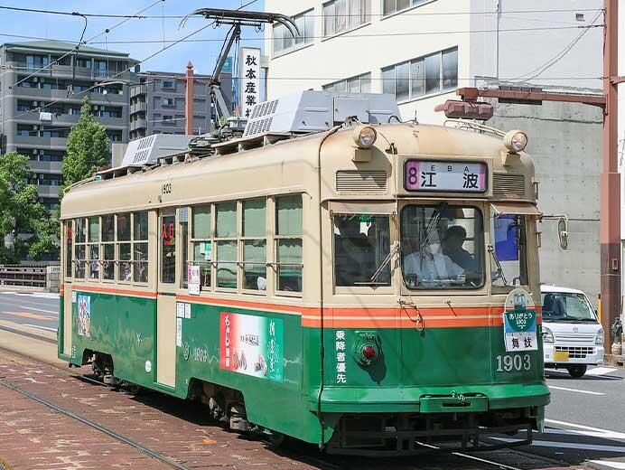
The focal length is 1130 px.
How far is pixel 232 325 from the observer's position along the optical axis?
35.3 feet

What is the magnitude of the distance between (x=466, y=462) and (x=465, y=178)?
8.60ft

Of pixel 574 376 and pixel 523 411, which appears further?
pixel 574 376

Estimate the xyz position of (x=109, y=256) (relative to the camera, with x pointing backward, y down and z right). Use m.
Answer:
(-14.83, 0.28, -2.66)

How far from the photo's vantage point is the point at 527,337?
966 centimetres

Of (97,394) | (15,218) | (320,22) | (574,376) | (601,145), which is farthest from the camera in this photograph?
(15,218)

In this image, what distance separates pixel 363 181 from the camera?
9375 millimetres

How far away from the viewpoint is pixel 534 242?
999 centimetres

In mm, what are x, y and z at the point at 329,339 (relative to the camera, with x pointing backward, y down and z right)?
(-9148, 845, 135)

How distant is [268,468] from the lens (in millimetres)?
9680

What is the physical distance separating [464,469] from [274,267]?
7.92 ft

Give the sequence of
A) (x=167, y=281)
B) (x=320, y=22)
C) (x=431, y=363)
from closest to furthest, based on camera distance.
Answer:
(x=431, y=363)
(x=167, y=281)
(x=320, y=22)

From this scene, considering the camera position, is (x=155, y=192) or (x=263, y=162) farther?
(x=155, y=192)

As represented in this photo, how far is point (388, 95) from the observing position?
37.8ft

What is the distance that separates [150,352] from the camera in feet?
42.8

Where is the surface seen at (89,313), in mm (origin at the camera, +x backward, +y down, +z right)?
(-15625, 1081, -3081)

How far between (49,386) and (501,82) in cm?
1903

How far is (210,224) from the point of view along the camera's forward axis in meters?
11.4

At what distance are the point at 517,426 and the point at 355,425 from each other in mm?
1460

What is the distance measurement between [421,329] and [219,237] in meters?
2.76

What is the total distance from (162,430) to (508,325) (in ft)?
14.1

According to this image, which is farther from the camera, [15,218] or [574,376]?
[15,218]

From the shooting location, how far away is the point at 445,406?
9.05m
